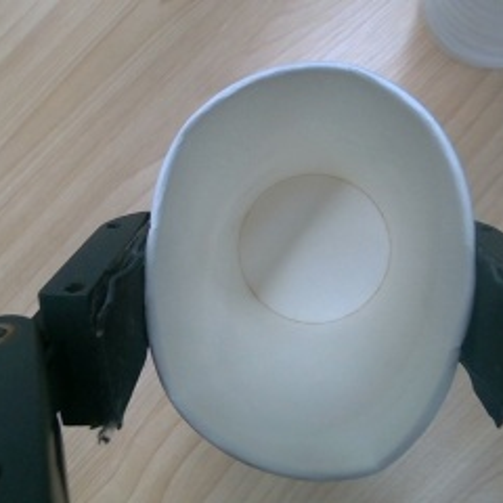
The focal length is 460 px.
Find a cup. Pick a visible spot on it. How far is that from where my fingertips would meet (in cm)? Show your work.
Where the fingertips would meet: at (306, 259), depth: about 11.2 cm
Cup: at (309, 304), depth: about 15.2 cm
Ahead = object depth - fingertip depth = 15.2 - 11.2 = 4.0 cm
Right of the fingertips: about 0.4 cm
Down from the fingertips: about 1.6 cm
Straight-line distance = sqrt(ahead^2 + right^2 + down^2) = sqrt(4.0^2 + 0.4^2 + 1.6^2) = 4.3 cm
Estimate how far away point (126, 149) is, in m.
0.241
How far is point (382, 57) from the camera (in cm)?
23.4
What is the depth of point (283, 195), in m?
0.151
